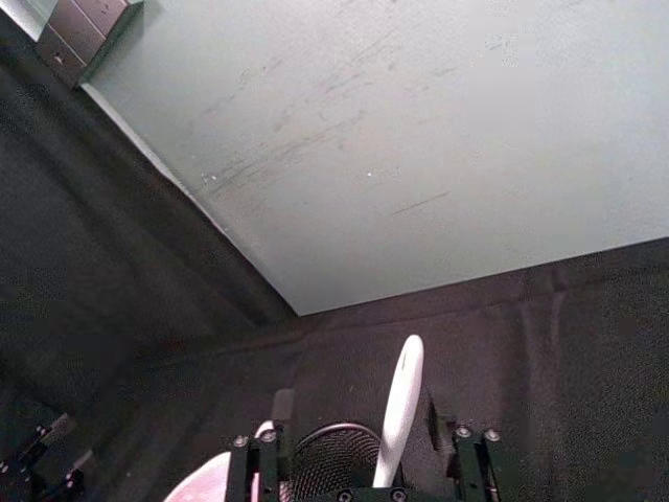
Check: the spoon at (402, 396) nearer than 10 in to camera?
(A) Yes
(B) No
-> A
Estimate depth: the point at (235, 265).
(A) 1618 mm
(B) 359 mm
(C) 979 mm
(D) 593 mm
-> C
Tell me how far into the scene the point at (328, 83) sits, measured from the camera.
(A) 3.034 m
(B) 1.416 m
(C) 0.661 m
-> C
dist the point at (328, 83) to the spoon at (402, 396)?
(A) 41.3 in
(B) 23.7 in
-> B
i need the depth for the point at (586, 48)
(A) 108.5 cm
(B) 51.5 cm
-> B
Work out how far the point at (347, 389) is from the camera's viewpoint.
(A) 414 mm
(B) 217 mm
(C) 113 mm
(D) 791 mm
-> A
